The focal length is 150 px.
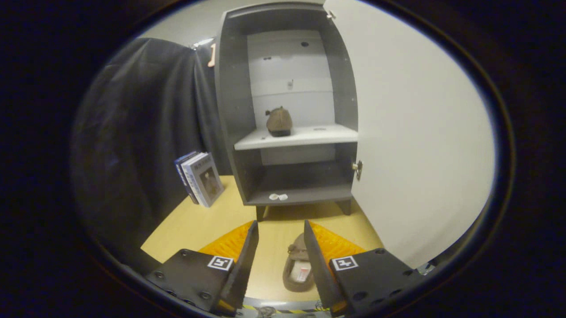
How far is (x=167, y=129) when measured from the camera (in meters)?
0.639

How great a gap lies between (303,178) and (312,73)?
50.8cm

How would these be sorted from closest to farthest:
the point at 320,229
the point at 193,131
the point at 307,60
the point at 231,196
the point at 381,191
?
the point at 320,229, the point at 381,191, the point at 307,60, the point at 231,196, the point at 193,131

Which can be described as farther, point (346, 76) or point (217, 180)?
point (217, 180)

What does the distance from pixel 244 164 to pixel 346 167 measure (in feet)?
1.166

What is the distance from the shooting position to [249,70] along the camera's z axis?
49.9 cm

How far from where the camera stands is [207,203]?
564mm

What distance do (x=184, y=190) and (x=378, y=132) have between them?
0.958 m

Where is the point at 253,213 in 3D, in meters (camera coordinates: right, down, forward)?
(-0.119, 0.250, 0.533)

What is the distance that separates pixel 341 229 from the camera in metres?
0.410

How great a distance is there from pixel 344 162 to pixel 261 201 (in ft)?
1.129

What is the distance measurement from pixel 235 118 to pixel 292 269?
49.7cm

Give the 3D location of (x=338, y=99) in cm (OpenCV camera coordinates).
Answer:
(21.0, -26.8, 48.9)

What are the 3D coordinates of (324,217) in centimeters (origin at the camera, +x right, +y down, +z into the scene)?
(15.2, 24.6, 48.0)

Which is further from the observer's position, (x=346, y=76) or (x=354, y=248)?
(x=346, y=76)

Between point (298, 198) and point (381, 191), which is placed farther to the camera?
point (298, 198)

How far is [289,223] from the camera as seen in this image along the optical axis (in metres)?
0.472

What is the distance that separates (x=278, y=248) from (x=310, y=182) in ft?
0.950

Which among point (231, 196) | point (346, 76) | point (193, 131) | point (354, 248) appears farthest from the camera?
point (193, 131)

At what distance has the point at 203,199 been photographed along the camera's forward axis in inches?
21.70

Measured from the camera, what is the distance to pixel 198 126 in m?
0.910

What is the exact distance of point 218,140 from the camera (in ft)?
3.013

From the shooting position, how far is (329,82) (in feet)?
1.694
